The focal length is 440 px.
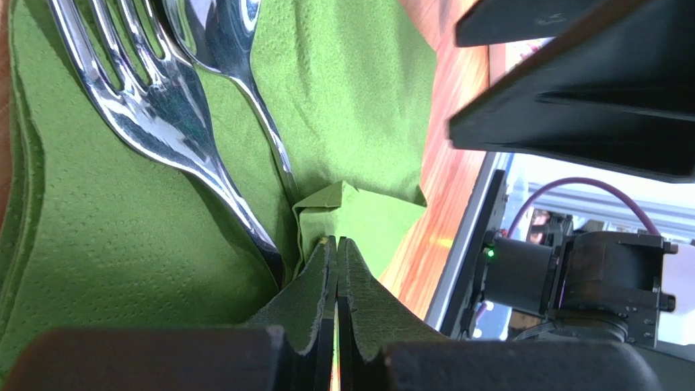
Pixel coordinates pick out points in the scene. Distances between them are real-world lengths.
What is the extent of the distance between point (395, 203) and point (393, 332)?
0.122 m

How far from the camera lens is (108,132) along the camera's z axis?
0.079 m

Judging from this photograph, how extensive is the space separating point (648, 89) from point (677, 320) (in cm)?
25.7

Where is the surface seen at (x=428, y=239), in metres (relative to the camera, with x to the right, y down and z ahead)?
(0.053, 0.029, 0.290)

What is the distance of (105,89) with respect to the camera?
0.076 m

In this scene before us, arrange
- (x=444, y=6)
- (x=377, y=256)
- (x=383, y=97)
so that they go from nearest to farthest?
(x=383, y=97), (x=377, y=256), (x=444, y=6)

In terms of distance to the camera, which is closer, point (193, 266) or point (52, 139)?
point (52, 139)

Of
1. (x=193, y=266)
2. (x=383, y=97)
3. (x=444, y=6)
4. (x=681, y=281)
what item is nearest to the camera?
(x=193, y=266)

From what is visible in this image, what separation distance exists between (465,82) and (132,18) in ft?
0.835

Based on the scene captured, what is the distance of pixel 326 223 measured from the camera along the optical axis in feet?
0.469

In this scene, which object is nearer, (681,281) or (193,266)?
(193,266)

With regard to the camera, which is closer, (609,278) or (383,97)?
(383,97)

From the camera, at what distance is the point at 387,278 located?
0.232 meters

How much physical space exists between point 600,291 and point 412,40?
0.849 feet

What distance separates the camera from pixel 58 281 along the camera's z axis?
2.94 inches

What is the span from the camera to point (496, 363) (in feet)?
0.104

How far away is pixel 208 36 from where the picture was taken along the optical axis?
0.093 meters

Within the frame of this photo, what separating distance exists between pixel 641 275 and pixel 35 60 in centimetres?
38.7

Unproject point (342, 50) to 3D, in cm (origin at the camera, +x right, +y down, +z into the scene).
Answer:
(-0.2, -4.7, 14.2)

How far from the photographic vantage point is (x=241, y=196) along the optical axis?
0.109m

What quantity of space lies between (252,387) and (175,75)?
0.247 feet

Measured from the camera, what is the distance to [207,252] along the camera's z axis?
10.4 cm

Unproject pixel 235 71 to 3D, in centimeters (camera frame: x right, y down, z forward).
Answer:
(-2.6, -2.9, 10.2)
